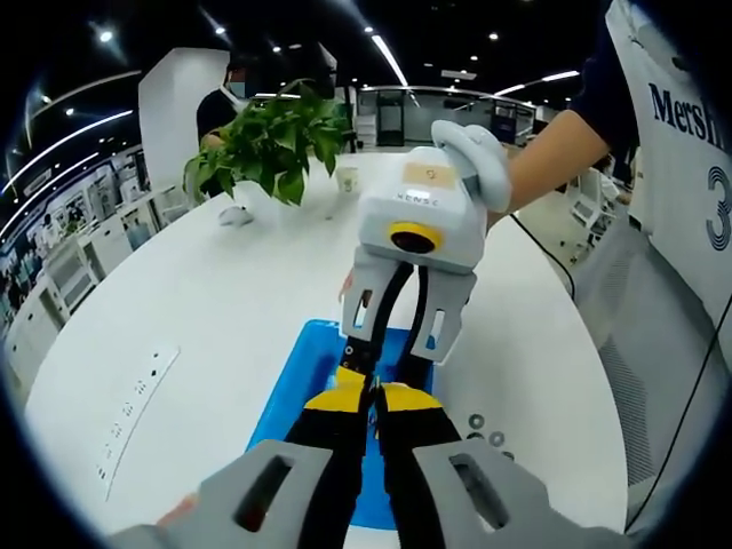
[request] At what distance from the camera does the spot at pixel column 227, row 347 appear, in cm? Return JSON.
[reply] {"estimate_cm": 25.8}
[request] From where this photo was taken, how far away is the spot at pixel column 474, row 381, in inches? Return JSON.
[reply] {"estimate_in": 8.5}
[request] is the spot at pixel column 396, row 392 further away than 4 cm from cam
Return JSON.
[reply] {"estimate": true}
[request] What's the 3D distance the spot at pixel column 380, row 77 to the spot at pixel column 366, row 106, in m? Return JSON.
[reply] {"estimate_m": 1.000}
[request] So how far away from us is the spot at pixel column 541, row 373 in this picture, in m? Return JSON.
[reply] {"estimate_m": 0.205}
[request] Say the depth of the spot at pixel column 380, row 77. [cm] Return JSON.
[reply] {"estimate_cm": 446.0}
